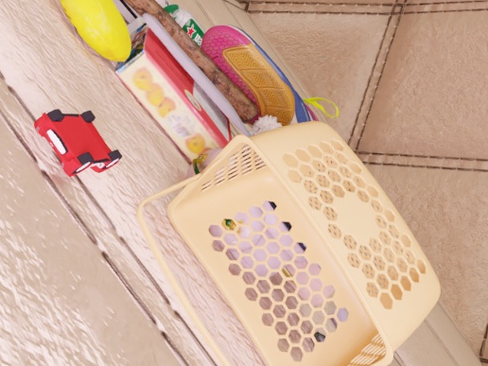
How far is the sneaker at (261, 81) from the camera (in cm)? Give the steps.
Edges: (205, 31), (316, 121)
Physical size across the view ≈ 16.4 cm
Size in the image = √((316 − 205)² + (121 − 31)²) = 143 px
Focal length ≈ 870 px
Distance = focal length × physical size / size in the image = 870 × 16.4 / 143 = 99.8 cm
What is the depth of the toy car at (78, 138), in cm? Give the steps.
Edges: (58, 109), (100, 172)
Physical size across the view ≈ 4.8 cm
Size in the image = √((100 − 58)² + (172 − 109)²) = 76 px
Distance = focal length × physical size / size in the image = 870 × 4.8 / 76 = 54.9 cm
